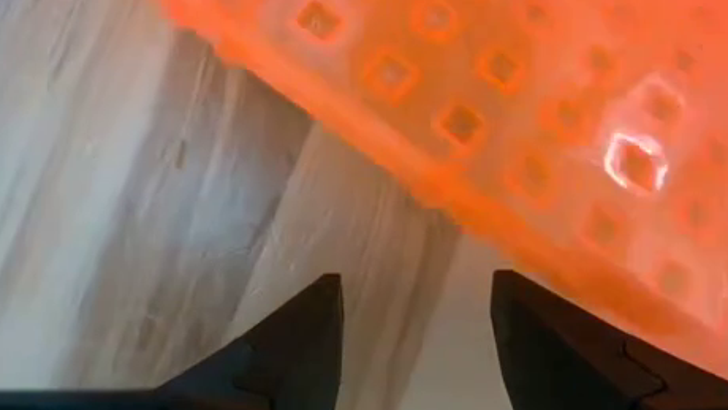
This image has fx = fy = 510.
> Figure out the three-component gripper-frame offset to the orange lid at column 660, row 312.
Right: 5.8 centimetres, down: 1.0 centimetres, forward: 1.0 centimetres.
